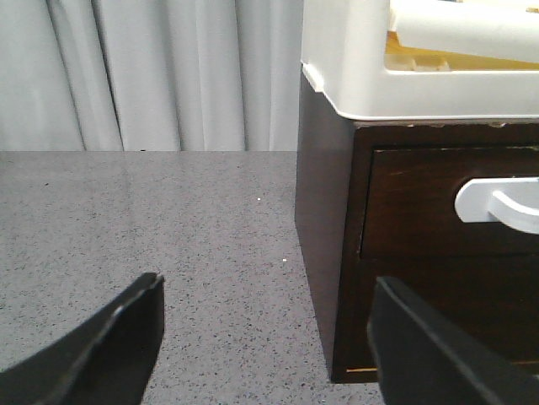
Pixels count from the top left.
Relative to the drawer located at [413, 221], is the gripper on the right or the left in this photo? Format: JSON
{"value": "left"}

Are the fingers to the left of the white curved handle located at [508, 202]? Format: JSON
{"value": true}

